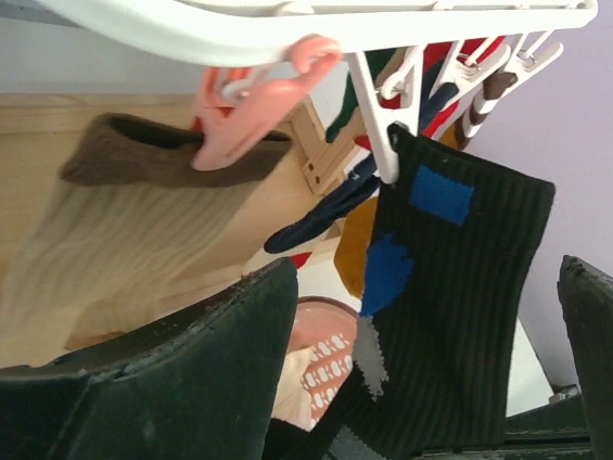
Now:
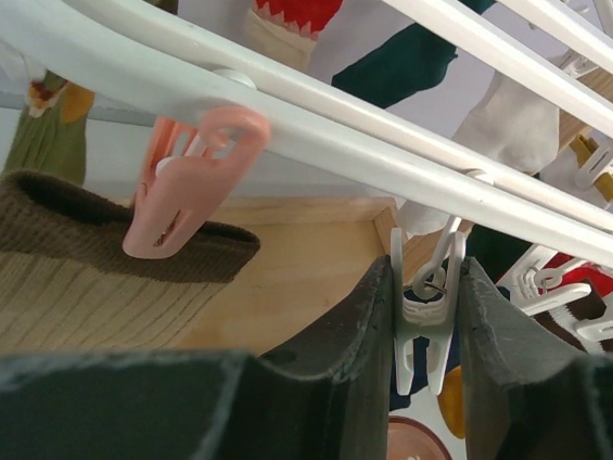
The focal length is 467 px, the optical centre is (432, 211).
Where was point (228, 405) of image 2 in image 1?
on the gripper
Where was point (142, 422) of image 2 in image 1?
on the gripper
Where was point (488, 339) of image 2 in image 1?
on the gripper
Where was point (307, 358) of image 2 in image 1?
on the gripper
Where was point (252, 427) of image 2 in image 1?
on the gripper
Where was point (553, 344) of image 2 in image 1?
on the gripper
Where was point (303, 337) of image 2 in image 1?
on the gripper
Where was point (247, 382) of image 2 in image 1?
on the gripper
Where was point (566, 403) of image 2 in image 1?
on the gripper
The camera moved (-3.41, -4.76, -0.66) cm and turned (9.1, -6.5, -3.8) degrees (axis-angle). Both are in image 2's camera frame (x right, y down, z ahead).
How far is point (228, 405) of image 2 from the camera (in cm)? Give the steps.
In image 1: it moves with the camera, so can't triangulate
Depth by eye ≈ 3.5 cm
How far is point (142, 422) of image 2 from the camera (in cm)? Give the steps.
In image 1: it moves with the camera, so can't triangulate
Depth by eye ≈ 3.1 cm
